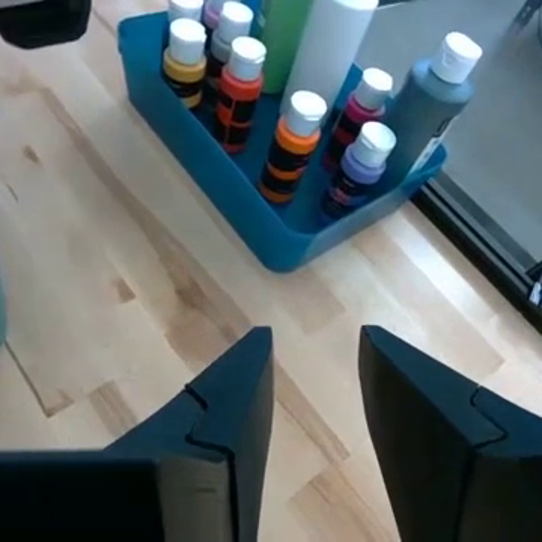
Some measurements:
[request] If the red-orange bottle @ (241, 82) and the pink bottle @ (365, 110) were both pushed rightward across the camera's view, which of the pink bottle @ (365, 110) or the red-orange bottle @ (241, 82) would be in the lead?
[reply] The pink bottle
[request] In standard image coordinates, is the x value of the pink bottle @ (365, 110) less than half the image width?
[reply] No
